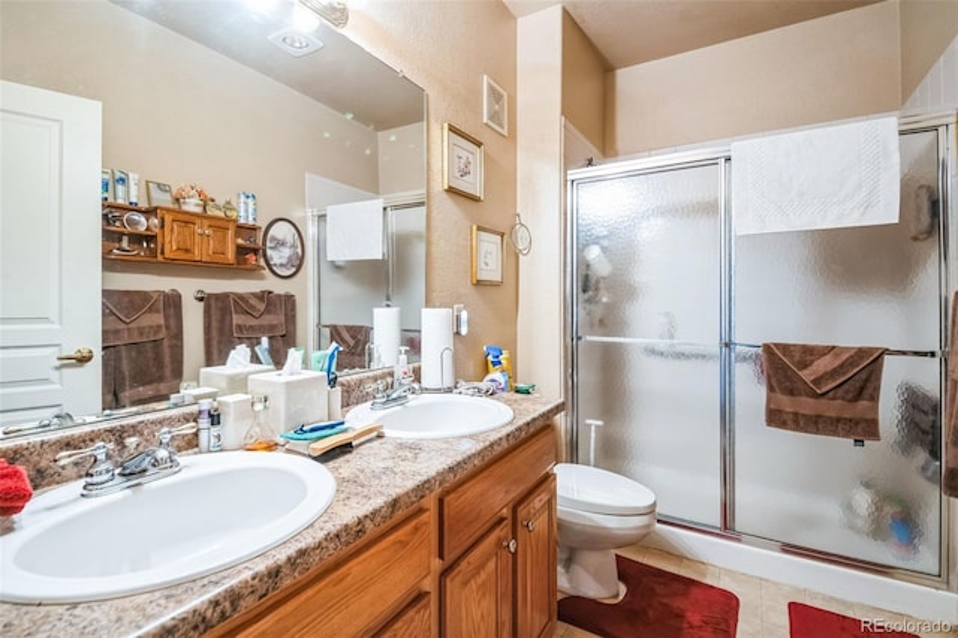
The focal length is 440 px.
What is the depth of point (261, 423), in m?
0.974
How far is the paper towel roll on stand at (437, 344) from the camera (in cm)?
156.6
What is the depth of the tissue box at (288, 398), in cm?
102.1
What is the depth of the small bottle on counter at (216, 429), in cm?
91.1
